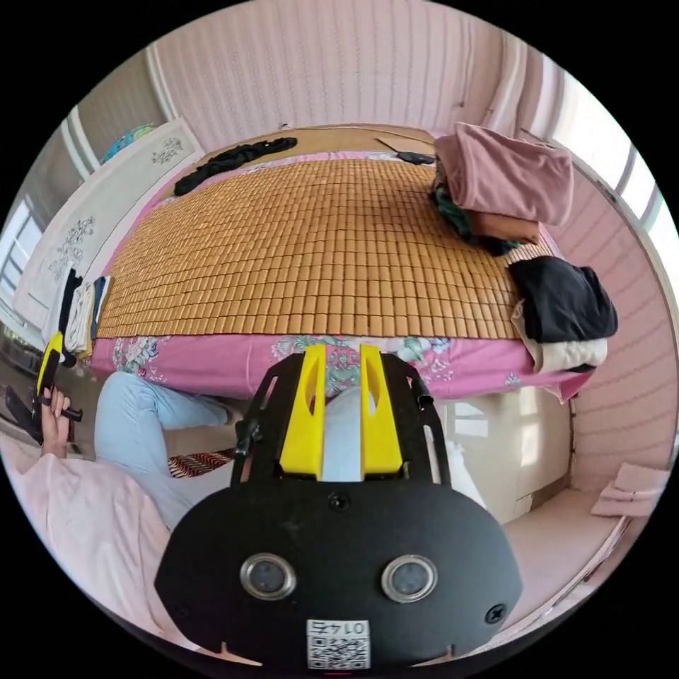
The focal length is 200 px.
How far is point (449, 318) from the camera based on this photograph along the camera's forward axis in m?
0.316

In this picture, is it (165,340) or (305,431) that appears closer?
(305,431)

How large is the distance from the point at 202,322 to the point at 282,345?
19.1 centimetres

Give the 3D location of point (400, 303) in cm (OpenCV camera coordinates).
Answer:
(10.2, -7.4, 33.1)

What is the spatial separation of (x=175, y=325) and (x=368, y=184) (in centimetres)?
64.7

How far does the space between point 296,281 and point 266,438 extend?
13.43 inches

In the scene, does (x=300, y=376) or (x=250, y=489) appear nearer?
(x=250, y=489)

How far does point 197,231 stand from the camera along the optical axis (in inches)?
18.48

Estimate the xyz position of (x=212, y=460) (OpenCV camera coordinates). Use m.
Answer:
(-0.308, 0.271, 0.369)

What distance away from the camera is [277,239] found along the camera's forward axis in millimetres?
416

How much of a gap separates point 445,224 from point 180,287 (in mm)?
687

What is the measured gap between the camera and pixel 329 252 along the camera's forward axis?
0.383 metres

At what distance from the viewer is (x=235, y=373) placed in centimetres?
31.3

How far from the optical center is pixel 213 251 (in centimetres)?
42.0

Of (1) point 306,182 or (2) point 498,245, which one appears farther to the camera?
(1) point 306,182

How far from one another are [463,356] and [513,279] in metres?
0.261

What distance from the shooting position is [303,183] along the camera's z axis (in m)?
0.514

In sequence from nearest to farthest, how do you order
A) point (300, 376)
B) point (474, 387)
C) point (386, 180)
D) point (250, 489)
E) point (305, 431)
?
point (250, 489) < point (305, 431) < point (300, 376) < point (474, 387) < point (386, 180)

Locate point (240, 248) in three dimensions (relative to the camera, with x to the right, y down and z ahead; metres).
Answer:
(-0.245, -0.237, 0.414)

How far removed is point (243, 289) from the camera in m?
0.365

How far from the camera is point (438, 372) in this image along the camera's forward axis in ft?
0.972

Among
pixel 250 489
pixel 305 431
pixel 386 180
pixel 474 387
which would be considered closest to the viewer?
pixel 250 489

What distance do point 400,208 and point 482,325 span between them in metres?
0.362
